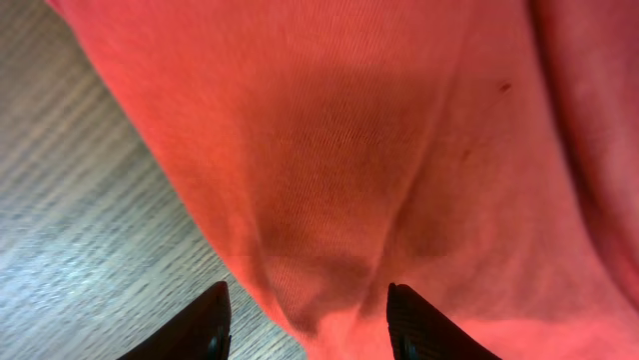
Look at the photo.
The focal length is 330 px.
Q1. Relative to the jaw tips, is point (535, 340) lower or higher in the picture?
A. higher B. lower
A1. B

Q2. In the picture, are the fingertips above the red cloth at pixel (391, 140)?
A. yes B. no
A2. B

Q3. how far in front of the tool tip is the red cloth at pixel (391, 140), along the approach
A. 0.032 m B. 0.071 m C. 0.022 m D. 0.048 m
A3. A

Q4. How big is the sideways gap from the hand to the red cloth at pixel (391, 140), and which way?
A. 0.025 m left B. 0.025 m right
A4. B

